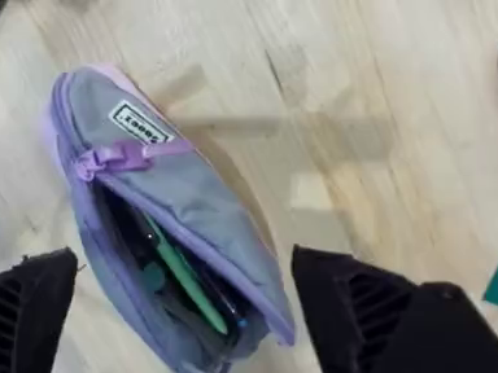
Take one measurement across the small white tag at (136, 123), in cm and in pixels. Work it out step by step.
Physical size ≈ 3.4 cm
Opposite edges: (115, 107), (159, 141)
Apparent size = √((159 - 115)² + (141 - 107)²) = 56 px
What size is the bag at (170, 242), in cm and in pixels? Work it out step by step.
Physical size ≈ 21.9 cm
Opposite edges: (70, 73), (239, 359)
Apparent size = √((239 - 70)² + (359 - 73)²) = 332 px
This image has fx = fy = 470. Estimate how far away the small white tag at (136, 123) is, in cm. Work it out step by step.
Distance = focal length · physical size / apparent size = 470 · 3.4 / 56 = 28.5 cm
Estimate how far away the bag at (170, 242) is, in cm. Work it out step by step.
Distance = focal length · physical size / apparent size = 470 · 21.9 / 332 = 31.0 cm
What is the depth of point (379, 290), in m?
0.148
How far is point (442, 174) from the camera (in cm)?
34.6
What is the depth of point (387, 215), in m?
0.354
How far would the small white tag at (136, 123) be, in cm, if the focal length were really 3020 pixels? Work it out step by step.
Distance = focal length · physical size / apparent size = 3020 · 3.4 / 56 = 183.4 cm
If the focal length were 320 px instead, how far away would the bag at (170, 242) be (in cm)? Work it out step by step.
Distance = focal length · physical size / apparent size = 320 · 21.9 / 332 = 21.1 cm
